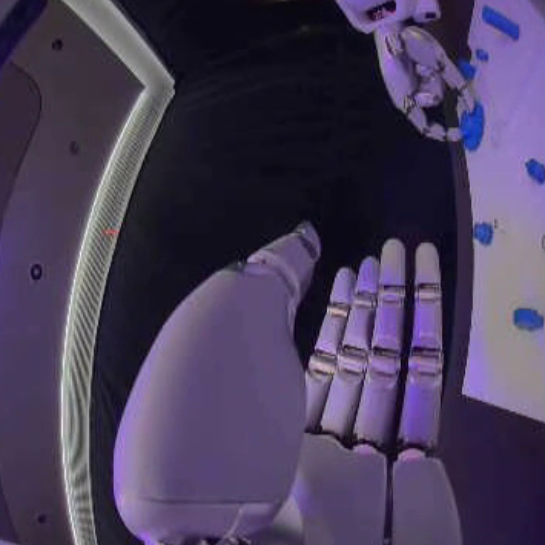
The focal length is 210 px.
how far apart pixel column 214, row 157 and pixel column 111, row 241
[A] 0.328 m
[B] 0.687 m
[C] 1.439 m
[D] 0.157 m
B
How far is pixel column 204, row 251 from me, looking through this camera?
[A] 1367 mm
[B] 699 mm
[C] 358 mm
B
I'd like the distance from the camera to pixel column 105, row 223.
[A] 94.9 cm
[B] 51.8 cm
A
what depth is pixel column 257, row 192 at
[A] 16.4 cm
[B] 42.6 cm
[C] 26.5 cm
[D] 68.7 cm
D
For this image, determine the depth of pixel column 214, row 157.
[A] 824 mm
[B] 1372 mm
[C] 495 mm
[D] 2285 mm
A
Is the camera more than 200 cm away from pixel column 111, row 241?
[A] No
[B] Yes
A
